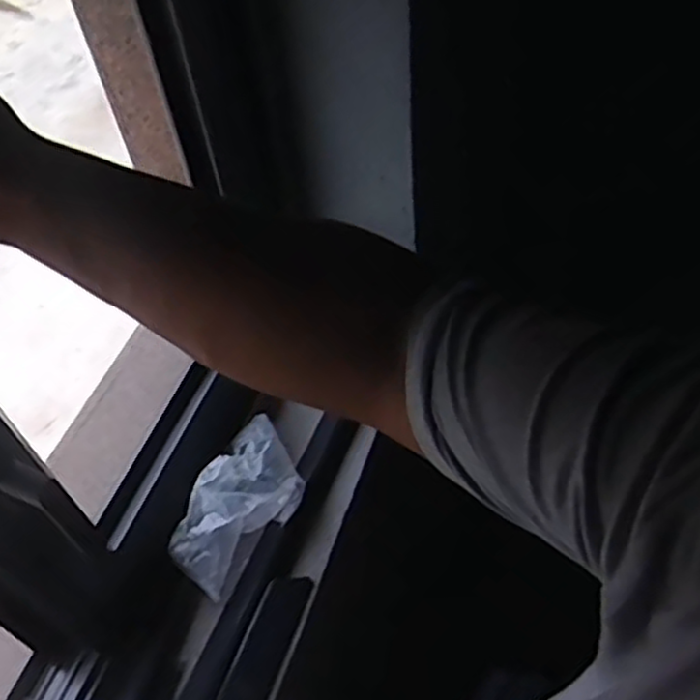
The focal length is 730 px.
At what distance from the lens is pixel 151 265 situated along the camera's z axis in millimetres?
402

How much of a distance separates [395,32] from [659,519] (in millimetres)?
524

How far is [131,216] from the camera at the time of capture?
39.7cm

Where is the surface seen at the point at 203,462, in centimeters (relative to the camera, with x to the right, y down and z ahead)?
(-16.2, 12.5, 81.3)

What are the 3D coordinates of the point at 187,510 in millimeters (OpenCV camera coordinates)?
(-171, 169, 772)

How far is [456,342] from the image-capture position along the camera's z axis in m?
0.347

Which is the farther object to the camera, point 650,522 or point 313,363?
point 313,363

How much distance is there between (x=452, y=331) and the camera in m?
0.351

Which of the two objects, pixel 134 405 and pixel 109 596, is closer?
pixel 109 596

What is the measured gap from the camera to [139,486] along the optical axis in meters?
0.746

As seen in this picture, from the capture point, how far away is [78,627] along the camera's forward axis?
2.210ft

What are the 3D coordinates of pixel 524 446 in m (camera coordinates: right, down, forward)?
(0.071, 0.039, 0.300)

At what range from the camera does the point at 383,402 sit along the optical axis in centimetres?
40.1

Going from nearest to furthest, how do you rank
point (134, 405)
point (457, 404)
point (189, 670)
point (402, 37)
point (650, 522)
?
1. point (650, 522)
2. point (457, 404)
3. point (402, 37)
4. point (189, 670)
5. point (134, 405)

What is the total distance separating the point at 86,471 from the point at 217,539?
7.93 inches

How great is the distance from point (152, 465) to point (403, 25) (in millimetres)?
486

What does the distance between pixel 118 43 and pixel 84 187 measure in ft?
1.490

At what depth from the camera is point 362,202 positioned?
31.59 inches

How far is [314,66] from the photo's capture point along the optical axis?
70.8cm

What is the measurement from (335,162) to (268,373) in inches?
16.82

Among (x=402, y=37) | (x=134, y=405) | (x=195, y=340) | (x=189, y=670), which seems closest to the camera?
(x=195, y=340)

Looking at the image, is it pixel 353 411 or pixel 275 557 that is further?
pixel 275 557

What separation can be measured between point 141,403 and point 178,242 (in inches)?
22.28
